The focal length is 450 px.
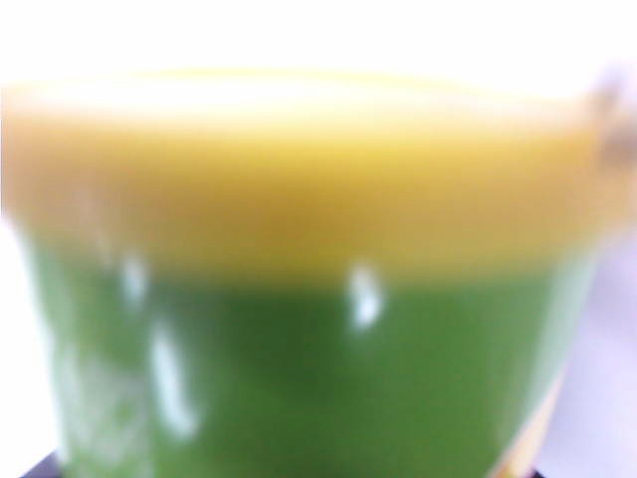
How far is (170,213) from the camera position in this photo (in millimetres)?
79

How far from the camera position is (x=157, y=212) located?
0.261 ft

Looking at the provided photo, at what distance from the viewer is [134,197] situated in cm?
8.0

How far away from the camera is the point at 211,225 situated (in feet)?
0.258

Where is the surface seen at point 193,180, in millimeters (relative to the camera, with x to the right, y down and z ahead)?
(-23, -10, 79)

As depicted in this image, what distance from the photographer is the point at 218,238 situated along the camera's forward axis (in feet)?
0.257

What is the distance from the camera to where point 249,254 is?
7.8 cm

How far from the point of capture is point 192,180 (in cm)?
7.9

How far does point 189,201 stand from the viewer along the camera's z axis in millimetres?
79

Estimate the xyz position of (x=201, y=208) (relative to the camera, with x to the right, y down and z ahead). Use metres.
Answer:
(-0.021, -0.005, 0.079)

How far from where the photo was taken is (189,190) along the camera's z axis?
7.9 centimetres
